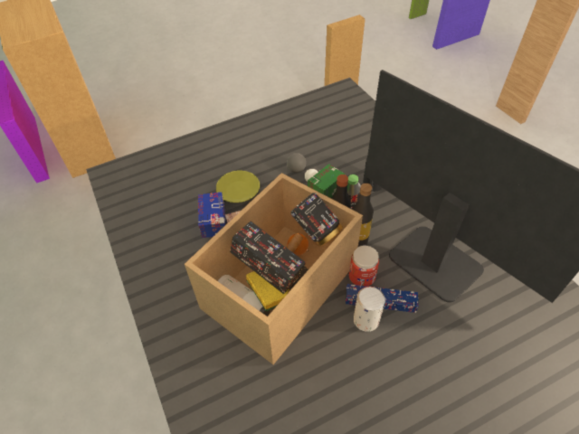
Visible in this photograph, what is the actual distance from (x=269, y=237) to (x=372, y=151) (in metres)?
0.383

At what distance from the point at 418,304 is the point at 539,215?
1.233 feet

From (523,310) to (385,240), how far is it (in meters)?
0.399

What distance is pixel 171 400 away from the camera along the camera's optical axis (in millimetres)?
1101

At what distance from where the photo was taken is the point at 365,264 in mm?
1219

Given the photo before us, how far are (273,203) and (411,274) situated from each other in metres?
0.433

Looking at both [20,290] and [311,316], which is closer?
[311,316]

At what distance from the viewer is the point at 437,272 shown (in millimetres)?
1306

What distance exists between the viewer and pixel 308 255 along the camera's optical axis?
136.3 cm

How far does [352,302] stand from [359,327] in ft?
0.241

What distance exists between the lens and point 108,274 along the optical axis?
2.423m

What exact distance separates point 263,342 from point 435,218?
0.550m

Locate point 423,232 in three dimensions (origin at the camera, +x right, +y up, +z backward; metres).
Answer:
(0.400, -0.047, -1.400)

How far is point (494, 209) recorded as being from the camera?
3.492 feet

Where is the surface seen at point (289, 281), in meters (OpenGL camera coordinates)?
(0.001, -0.154, -1.097)

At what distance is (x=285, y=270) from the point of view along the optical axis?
1097mm

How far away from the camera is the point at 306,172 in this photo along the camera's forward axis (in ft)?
5.039

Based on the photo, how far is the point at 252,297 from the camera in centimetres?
115.4

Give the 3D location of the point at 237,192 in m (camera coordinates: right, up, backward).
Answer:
(-0.175, 0.083, -1.531)
